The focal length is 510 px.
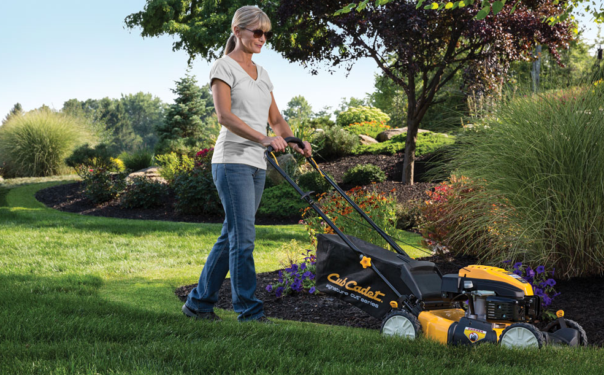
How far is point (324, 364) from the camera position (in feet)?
7.96

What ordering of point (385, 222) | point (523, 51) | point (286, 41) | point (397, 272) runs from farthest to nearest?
1. point (286, 41)
2. point (523, 51)
3. point (385, 222)
4. point (397, 272)

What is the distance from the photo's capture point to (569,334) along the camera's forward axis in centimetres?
295

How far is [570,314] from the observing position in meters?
3.86

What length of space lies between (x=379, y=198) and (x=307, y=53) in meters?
6.42

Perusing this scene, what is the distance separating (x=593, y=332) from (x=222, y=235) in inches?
104

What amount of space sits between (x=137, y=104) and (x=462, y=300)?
76.2 m

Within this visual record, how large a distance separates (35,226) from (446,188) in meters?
6.36

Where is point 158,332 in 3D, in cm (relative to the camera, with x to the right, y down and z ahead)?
(-83, 83, 293)

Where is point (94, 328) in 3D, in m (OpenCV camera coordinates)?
(-1.21, 0.83, 2.97)

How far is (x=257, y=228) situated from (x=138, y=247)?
2.08 m

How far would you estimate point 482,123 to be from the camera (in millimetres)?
5142

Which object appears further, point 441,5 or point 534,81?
point 441,5

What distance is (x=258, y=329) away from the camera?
2.98 metres

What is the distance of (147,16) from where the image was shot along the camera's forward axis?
58.3ft

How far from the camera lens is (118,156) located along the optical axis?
22160mm

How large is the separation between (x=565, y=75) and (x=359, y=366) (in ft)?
16.1

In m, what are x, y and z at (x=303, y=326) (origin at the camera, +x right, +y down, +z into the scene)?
(0.01, 0.95, 3.47)

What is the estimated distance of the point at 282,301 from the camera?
451 cm

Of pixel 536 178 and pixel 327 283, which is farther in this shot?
pixel 536 178

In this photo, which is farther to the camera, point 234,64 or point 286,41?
point 286,41

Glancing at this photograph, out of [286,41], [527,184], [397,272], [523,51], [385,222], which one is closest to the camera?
[397,272]

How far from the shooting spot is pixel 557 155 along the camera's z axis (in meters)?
4.31
